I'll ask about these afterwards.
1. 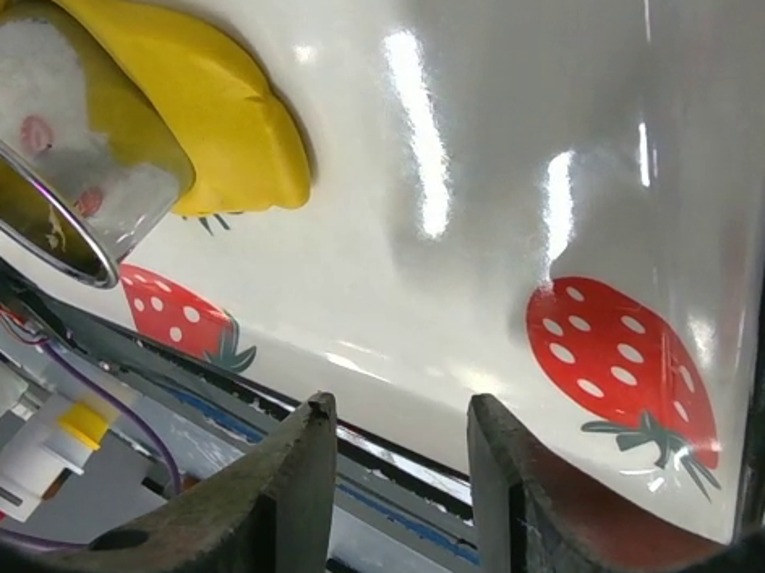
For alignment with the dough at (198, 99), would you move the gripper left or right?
left
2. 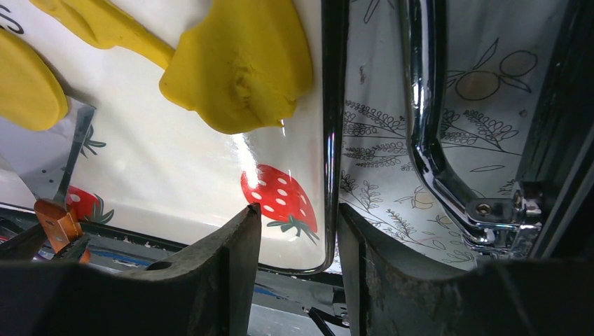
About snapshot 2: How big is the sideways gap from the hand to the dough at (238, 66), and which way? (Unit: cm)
left 1.8
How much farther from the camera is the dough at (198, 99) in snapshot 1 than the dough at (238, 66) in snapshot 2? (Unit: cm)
5.2
